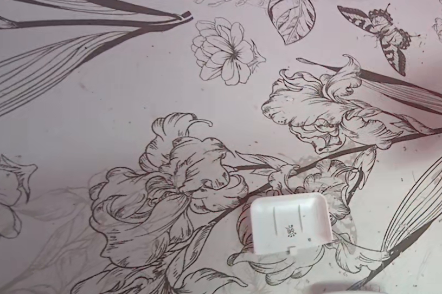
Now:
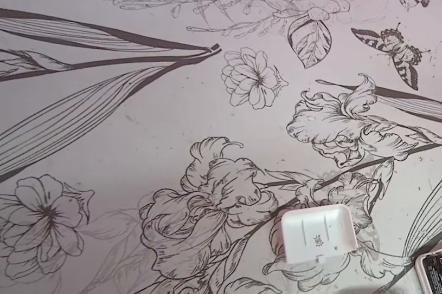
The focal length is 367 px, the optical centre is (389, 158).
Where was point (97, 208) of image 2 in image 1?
[39, 185]
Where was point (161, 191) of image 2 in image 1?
[116, 169]
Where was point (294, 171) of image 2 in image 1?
[267, 155]
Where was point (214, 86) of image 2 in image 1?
[183, 58]
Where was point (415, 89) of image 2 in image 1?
[402, 74]
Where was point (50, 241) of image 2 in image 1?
out of view
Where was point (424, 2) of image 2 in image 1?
out of view
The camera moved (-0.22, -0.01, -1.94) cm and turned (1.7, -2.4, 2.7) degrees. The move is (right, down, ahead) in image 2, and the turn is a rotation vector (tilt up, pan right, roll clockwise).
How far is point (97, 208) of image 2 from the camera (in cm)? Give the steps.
In image 1: (39, 185)
Lens distortion: small
Without the rotation = (39, 185) rotated by (-1.7, 2.4, -2.7) degrees = (68, 210)
Disparity in x = 68 - 97 = -29 px
Pixels from centre = 68 - 389 = -321 px
Depth = (focal length * move right - pixels from centre * move ahead) / disparity = (367 * (-0.22) - (-321) * (-1.94)) / (-29) = (-80.74 - 622.74) / (-29) = -703.48 / (-29) = 24.3 cm
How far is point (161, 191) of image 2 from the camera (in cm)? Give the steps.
In image 1: (116, 169)
Lens distortion: small
Without the rotation = (116, 169) rotated by (-1.7, 2.4, -2.7) degrees = (140, 192)
Disparity in x = 140 - 161 = -21 px
Pixels from centre = 140 - 389 = -249 px
Depth = (focal length * move right - pixels from centre * move ahead) / disparity = (367 * (-0.22) - (-249) * (-1.94)) / (-21) = (-80.74 - 483.06) / (-21) = -563.8 / (-21) = 26.8 cm
